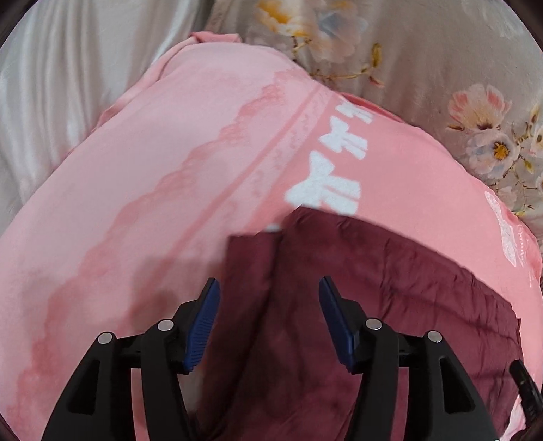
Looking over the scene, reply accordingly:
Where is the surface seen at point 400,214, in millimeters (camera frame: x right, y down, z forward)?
(191, -11, 283)

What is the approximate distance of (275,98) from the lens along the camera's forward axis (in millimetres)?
335

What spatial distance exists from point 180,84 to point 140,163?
7.08 inches

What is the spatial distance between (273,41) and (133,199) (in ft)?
1.715

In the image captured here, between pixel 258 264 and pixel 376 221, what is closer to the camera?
pixel 258 264

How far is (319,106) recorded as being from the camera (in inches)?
15.11

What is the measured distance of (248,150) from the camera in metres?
0.281

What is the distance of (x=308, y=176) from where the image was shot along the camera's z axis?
274 millimetres

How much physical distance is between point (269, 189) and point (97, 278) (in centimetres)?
20.5

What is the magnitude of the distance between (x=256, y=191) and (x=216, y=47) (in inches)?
14.92

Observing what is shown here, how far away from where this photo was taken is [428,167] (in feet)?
1.265

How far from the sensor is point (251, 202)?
229mm

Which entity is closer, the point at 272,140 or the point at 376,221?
the point at 376,221

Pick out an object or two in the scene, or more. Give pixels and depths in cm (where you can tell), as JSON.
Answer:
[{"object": "pink blanket", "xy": [145, 202], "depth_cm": 20.5}, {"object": "grey floral sheet", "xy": [427, 62]}, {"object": "maroon quilted jacket", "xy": [391, 302]}]

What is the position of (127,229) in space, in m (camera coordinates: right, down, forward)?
(-0.142, 0.008, 0.182)

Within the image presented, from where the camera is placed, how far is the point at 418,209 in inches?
11.91

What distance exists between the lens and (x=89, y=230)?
170 millimetres

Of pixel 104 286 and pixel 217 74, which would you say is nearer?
pixel 104 286
